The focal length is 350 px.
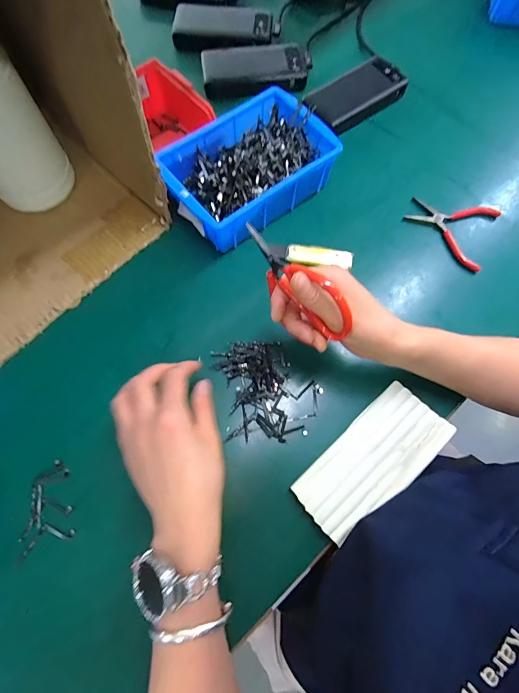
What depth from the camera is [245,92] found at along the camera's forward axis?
548 mm

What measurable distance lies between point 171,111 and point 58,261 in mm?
289

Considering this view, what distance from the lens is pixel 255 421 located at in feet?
1.260

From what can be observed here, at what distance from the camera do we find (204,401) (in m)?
0.328

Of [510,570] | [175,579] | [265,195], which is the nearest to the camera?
[510,570]

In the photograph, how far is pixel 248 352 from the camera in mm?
408

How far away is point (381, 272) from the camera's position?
452 mm

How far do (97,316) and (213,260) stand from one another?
0.160 metres

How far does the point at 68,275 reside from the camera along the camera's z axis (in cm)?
43.9

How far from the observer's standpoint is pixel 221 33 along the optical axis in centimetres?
56.1

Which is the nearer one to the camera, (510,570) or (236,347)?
(510,570)

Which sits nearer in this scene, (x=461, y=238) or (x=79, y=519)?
(x=79, y=519)

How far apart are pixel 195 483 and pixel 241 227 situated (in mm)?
301

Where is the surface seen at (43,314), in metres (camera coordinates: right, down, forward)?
(-0.258, -0.038, 0.422)

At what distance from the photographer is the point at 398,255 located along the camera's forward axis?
461mm

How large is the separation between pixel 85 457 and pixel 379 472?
31.3 centimetres

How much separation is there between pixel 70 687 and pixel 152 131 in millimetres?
657

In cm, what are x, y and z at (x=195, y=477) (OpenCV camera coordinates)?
(-5.1, 10.4, 28.0)

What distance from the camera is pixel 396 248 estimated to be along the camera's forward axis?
464mm

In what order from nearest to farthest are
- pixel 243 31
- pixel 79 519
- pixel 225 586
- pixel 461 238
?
pixel 225 586 < pixel 79 519 < pixel 461 238 < pixel 243 31

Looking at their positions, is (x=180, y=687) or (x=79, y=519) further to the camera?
(x=79, y=519)

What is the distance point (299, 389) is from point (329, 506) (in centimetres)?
12.4

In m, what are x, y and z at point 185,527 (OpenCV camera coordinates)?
(-0.057, 0.139, 0.272)
